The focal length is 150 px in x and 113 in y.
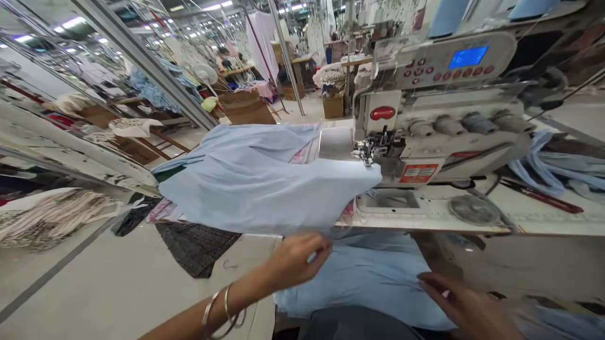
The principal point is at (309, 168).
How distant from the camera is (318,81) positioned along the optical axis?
2287 mm

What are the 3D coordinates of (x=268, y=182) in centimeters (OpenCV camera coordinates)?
(-10.4, 4.6, 37.2)

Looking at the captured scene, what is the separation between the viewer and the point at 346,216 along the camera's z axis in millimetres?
297

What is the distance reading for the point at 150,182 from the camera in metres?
0.41

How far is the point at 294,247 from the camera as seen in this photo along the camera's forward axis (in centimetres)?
22.6

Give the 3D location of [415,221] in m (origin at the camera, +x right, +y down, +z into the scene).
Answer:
(0.202, 0.131, 0.282)

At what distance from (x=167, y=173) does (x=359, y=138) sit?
601 millimetres

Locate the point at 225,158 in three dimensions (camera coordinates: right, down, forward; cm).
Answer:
(-24.3, -4.2, 42.8)

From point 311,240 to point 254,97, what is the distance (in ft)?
6.78

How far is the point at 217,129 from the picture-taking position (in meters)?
0.57

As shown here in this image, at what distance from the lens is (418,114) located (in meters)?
0.21

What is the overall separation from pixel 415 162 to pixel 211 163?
0.50 m

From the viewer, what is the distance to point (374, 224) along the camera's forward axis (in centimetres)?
29.1

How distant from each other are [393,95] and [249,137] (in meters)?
0.41

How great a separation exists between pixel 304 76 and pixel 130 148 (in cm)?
389.9

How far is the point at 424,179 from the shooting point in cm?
29.0

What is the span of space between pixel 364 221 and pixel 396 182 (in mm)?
124

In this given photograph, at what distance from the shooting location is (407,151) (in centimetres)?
24.6
